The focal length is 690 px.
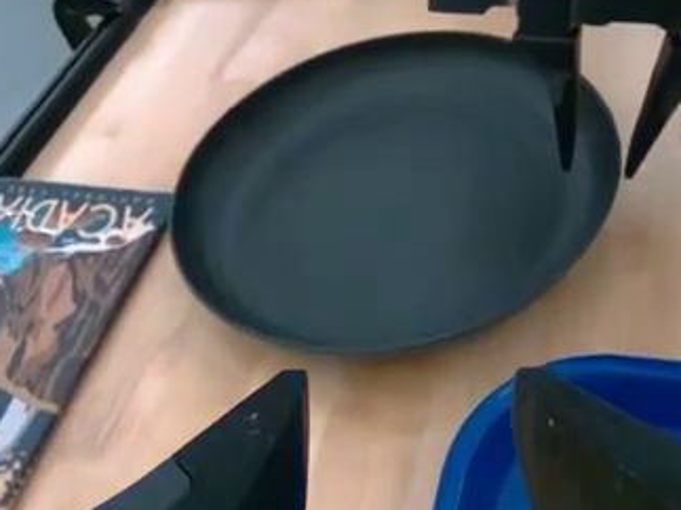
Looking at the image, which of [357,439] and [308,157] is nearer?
[357,439]

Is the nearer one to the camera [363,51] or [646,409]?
[646,409]

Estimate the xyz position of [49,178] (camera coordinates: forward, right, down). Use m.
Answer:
(0.520, -0.219, -0.057)

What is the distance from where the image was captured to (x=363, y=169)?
435 millimetres

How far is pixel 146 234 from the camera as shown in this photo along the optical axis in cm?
44.0

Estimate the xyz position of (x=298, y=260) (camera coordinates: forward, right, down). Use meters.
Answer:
(0.393, -0.024, 0.003)

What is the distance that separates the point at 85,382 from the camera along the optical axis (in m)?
0.380

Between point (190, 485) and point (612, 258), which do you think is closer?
point (190, 485)

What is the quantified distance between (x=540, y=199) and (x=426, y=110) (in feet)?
0.369

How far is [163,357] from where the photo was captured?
37.9 cm

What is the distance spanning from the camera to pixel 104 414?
0.363m

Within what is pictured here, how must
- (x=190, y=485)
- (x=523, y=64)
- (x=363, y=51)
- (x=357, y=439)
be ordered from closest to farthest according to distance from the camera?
(x=190, y=485), (x=357, y=439), (x=523, y=64), (x=363, y=51)

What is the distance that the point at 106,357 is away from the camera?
0.389m

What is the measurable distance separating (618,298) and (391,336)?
114mm

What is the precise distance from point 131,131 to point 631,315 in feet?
1.271

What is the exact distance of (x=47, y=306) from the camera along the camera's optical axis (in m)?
0.418

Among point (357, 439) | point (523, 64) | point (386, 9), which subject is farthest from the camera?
point (386, 9)

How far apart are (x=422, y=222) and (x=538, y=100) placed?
0.105 m

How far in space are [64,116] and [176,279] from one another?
0.237m

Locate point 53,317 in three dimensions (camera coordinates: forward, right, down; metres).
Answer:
(0.411, -0.173, 0.038)

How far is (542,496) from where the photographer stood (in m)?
0.091

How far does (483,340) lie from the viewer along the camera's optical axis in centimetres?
33.6

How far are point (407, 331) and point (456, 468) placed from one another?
0.265 feet
